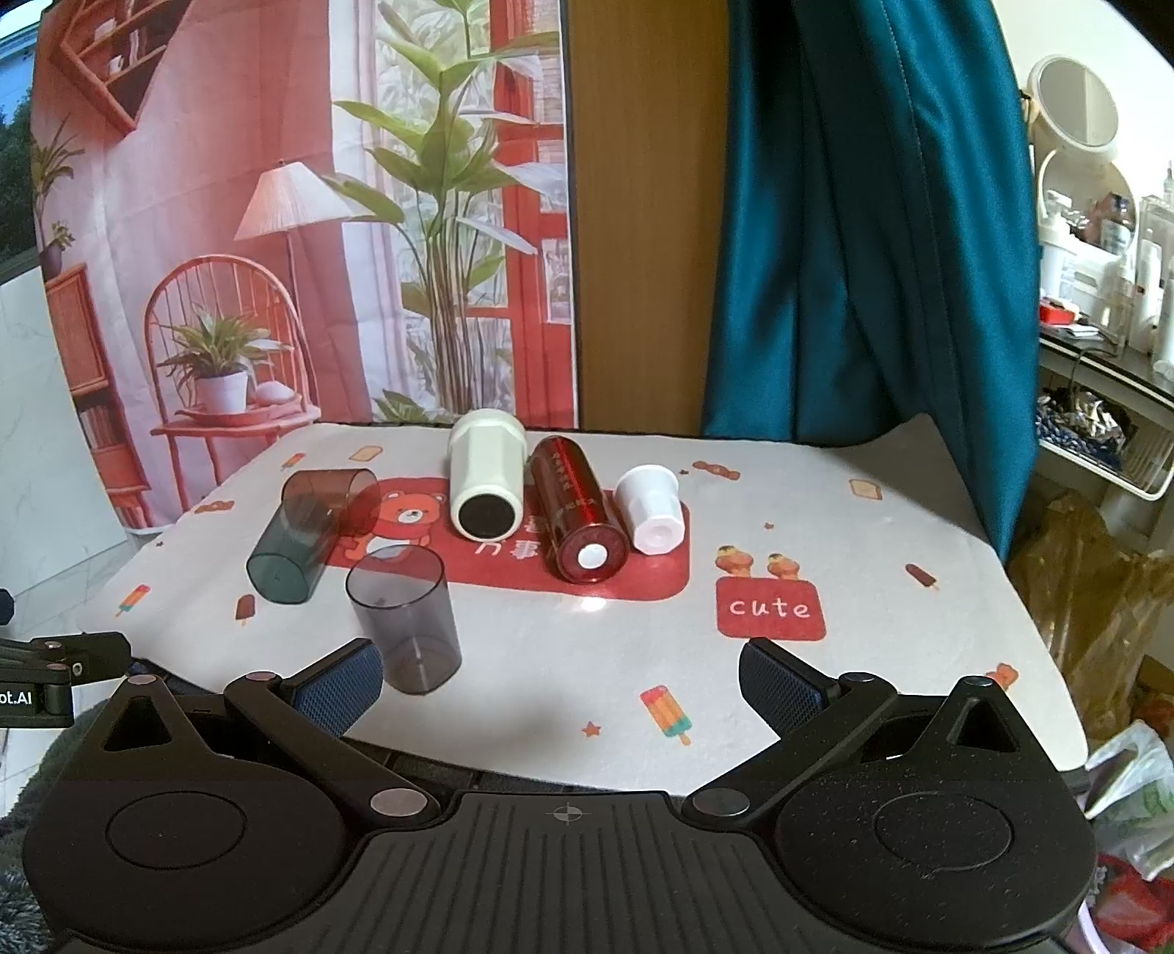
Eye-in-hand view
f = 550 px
Is the red bottle slimmer than 8 centimetres? True or false? true
Considering the location of the small white cup located at (646, 492), what displacement along the camera's left/right, up/down and forward/back would the red bottle located at (588, 541) need to reach it? In cm, please. 6 centimetres right, 4 centimetres up, 4 centimetres forward
